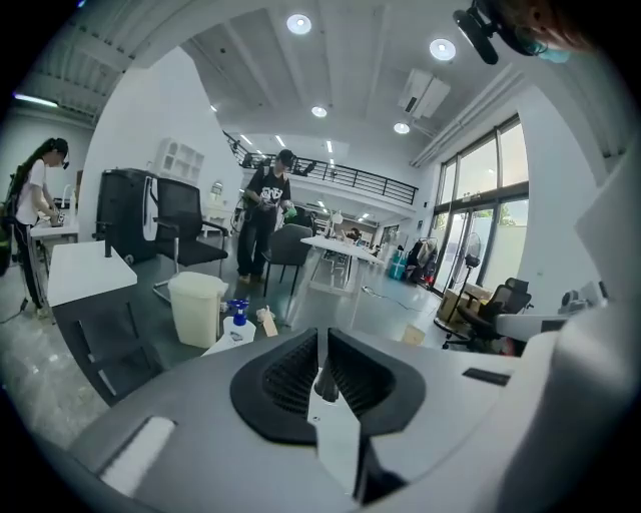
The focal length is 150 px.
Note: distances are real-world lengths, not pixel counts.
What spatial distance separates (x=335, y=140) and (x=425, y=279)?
5.96 metres

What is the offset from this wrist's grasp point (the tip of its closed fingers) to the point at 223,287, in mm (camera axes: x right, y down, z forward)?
(-546, 121, 627)

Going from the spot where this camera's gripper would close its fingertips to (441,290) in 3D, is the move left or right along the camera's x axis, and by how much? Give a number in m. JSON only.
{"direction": "right", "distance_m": 3.060}

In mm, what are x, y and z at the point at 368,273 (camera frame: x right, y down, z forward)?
(1272, 494, 4081)

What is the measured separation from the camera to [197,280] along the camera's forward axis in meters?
0.69

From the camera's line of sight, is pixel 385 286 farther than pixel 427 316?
Yes

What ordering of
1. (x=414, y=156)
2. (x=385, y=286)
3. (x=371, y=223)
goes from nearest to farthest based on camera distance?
(x=385, y=286)
(x=414, y=156)
(x=371, y=223)

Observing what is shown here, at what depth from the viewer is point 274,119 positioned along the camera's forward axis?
4993 mm

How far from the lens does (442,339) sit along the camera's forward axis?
141.7 centimetres

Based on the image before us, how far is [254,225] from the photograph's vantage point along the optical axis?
1607 mm

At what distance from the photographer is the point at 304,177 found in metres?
5.43

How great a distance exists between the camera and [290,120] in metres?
4.98

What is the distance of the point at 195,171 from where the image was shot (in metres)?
2.44

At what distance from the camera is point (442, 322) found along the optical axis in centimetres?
178.7

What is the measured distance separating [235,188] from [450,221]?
252.07 inches

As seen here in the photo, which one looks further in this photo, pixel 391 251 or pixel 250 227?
pixel 391 251

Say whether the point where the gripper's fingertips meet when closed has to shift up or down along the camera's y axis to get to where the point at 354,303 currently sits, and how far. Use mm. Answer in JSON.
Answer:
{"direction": "down", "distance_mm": 308}

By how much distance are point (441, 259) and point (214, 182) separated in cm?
627.5

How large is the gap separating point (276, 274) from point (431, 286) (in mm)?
3966

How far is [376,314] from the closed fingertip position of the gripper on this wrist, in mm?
1945

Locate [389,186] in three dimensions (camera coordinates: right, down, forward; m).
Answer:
(2.625, -2.690, 5.374)

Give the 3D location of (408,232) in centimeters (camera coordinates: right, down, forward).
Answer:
(326.3, -84.9, 527.8)

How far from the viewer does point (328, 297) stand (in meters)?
1.97

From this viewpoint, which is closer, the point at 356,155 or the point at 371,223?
the point at 356,155

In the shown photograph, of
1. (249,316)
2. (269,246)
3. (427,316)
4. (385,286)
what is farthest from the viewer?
(385,286)

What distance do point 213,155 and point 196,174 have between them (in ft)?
2.27

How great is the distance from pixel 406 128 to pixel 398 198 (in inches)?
100.77
